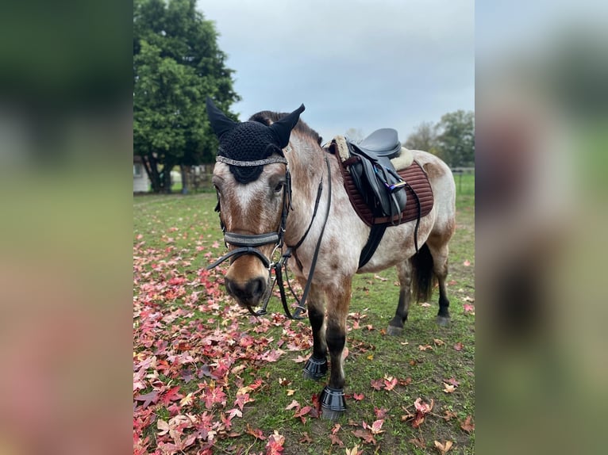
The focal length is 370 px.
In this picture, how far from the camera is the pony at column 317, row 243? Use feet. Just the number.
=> 5.1
